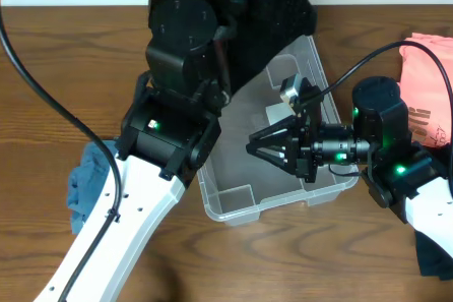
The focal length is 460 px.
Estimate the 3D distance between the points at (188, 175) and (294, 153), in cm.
20.3
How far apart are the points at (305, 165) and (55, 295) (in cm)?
35.4
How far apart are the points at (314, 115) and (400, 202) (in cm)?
17.9
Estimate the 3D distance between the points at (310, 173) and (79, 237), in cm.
31.3
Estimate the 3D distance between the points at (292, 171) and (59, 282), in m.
0.346
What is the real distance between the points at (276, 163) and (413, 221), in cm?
20.8
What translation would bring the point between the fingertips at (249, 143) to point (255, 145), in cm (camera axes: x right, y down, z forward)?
1.0, 0.4, -1.7
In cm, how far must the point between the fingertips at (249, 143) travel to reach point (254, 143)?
2.1
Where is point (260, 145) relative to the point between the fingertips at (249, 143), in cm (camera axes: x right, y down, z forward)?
1.7, 0.4, -2.1
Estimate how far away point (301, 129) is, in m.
0.636
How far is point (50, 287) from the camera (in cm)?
40.3
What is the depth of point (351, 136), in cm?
62.0
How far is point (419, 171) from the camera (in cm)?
56.3
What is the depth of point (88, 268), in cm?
40.5
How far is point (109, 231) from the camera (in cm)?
41.5
